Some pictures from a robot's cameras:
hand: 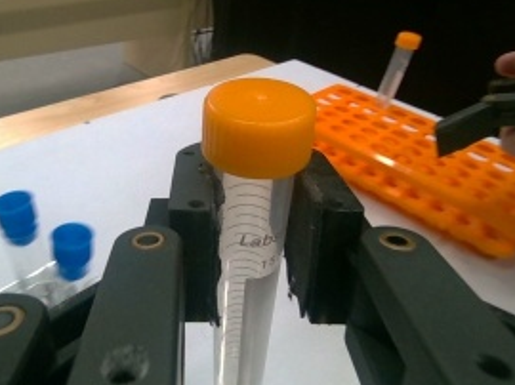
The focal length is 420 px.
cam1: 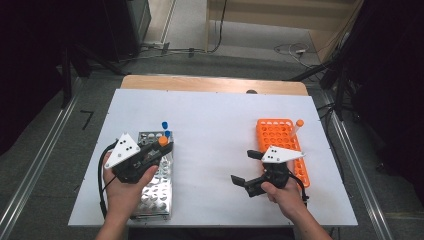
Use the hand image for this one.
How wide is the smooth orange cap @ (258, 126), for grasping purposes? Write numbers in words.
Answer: two centimetres
